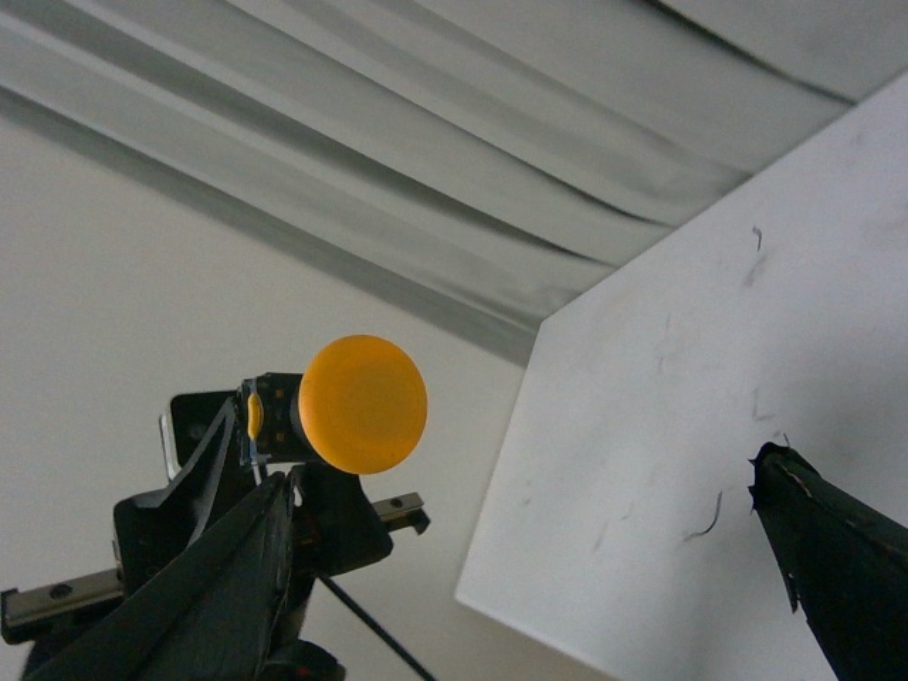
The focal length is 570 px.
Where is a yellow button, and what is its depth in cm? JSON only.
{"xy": [363, 410], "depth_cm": 14.2}
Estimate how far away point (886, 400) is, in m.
0.341
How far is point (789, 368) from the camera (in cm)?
42.5
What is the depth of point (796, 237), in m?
0.474
